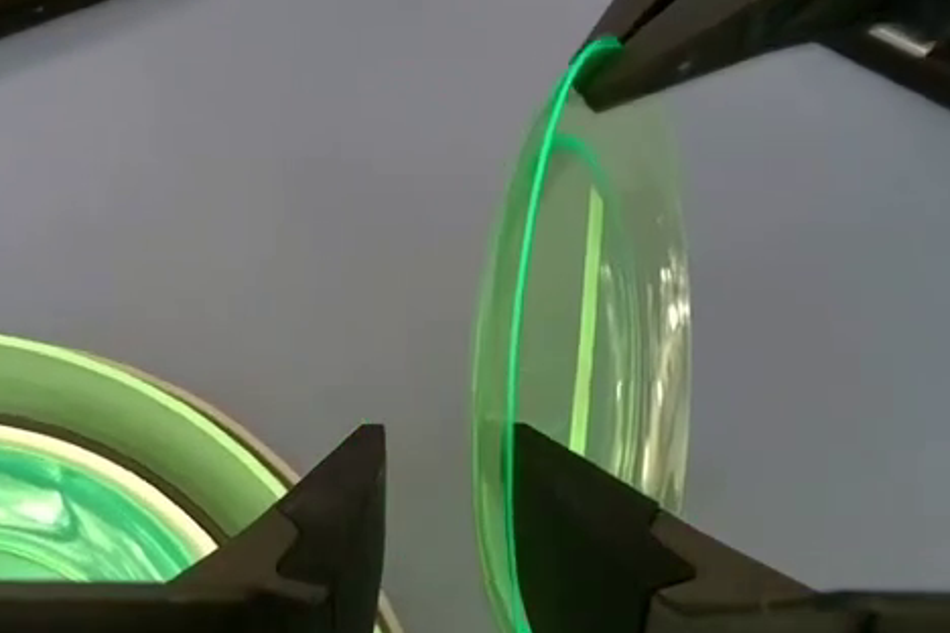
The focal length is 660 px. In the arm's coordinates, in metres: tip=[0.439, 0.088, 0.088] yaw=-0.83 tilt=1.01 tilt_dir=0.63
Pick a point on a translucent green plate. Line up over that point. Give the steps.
Translucent green plate: at (1, 508)
Where the gripper would land: (356, 608)
Error right in the picture ≈ -0.090 m
Error up in the picture ≈ 0.009 m
Picture right, in the arm's axes = (cos(yaw), sin(yaw)) = (cos(-0.83), sin(-0.83)) = (0.675, -0.738)
Picture up, in the arm's axes = (-sin(yaw), cos(yaw)) = (0.738, 0.675)
Move = error right × picture right + error up × picture up = -0.090 × (0.675, -0.738) + 0.009 × (0.738, 0.675) = (-0.054, 0.072) m
Target = tip + move = (0.439, 0.088) + (-0.054, 0.072) = (0.385, 0.160) m
Distance to move = √((-0.054)² + 0.072²) = 0.090 m
Lined up to begin with (within 0.02 m)? 0.090 ≥ 0.02, so no
